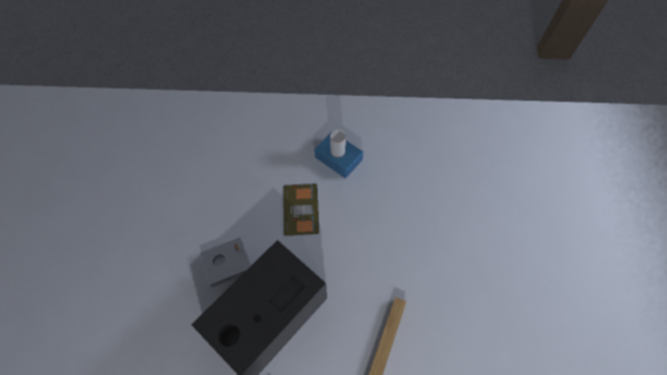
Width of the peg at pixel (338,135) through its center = 0.02 metres
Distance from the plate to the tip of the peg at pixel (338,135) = 0.04 metres
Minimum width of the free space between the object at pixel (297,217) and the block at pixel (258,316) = 0.04 metres
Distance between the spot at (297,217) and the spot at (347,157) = 0.12 metres
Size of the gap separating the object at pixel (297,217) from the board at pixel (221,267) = 0.06 metres
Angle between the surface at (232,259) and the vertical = 90°
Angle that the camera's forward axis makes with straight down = 28°
